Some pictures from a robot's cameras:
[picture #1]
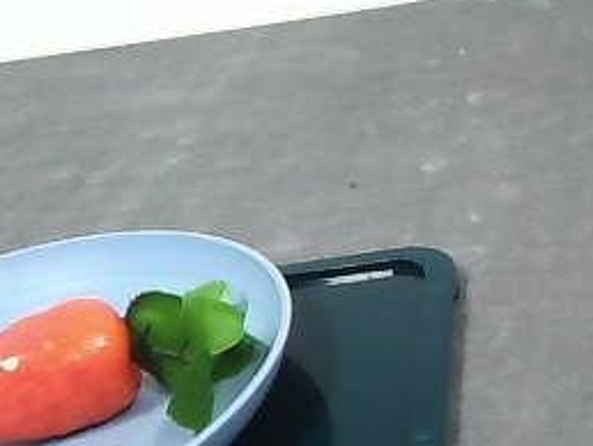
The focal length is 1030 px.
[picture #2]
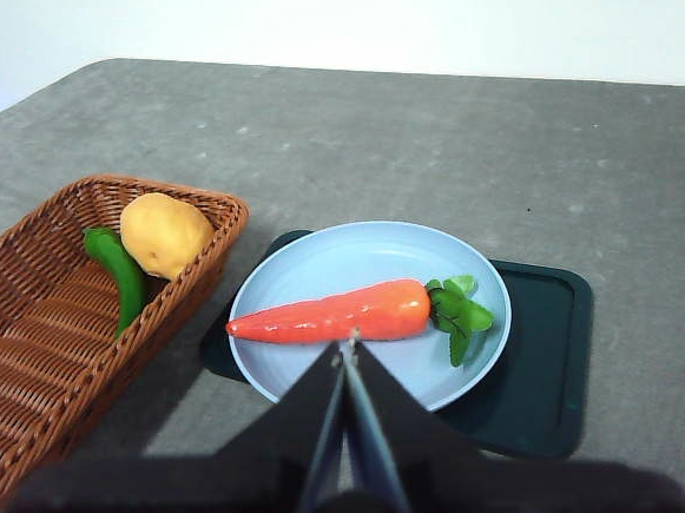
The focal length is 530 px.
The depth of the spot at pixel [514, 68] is 69.8 centimetres.
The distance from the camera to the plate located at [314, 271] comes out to 43.6 centimetres.
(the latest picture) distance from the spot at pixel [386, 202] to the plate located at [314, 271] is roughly 13.2 centimetres
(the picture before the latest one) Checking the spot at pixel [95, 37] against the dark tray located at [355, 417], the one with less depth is the dark tray located at [355, 417].
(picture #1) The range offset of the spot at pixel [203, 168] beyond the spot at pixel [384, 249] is 12.7 centimetres.
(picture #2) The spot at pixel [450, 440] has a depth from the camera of 8.4 centimetres.
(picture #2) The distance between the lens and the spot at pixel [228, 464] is 5.7 centimetres.
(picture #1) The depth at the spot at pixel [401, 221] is 46.7 centimetres.
